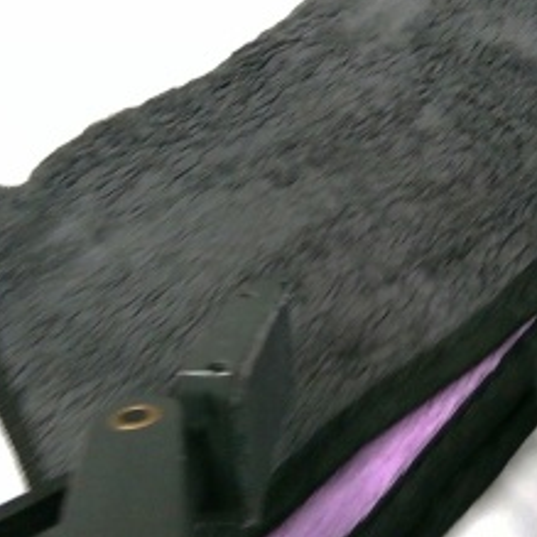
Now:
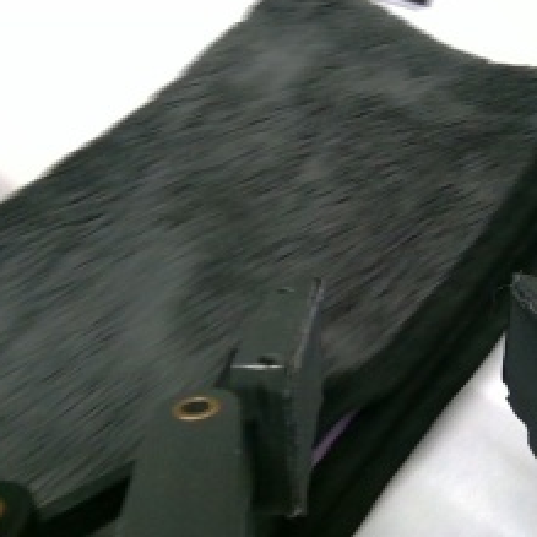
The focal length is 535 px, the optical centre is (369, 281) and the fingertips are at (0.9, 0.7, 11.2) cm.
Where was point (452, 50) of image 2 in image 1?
out of view
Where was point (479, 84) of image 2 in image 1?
out of view
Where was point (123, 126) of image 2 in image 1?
[228, 67]
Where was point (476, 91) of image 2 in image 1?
out of view
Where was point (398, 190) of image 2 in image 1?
[523, 143]
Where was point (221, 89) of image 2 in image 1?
[332, 38]
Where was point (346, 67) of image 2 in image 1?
[470, 12]
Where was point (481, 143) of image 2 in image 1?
out of view
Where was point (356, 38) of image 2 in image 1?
out of view
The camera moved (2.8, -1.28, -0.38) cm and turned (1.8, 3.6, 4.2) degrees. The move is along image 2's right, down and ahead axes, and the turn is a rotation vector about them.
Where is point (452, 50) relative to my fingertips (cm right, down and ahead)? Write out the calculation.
Same point in image 1: out of view, so can't triangulate
Depth ≈ 19.2 cm
Right of the camera = (x - centre x) · depth / focal length = (452 - 369) · 19.2 / 535 = 3.0 cm
Down from the camera = (y - centre y) · depth / focal length = (50 - 281) · 19.2 / 535 = -8.3 cm
From the fingertips = (right, down, depth) - fingertips = (3.0, -8.3, 19.2) - (0.9, 0.7, 11.2) = (2.1, -9.0, 8.0) cm
Between the fingers? no
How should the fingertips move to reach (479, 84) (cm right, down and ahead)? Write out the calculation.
Same point in image 1: out of view, so can't triangulate
Depth ≈ 18.1 cm
Right of the camera = (x - centre x) · depth / focal length = (479 - 369) · 18.1 / 535 = 3.7 cm
Down from the camera = (y - centre y) · depth / focal length = (84 - 281) · 18.1 / 535 = -6.7 cm
From the fingertips = (right, down, depth) - fingertips = (3.7, -6.7, 18.1) - (0.9, 0.7, 11.2) = (2.8, -7.4, 6.9) cm
Between the fingers? no
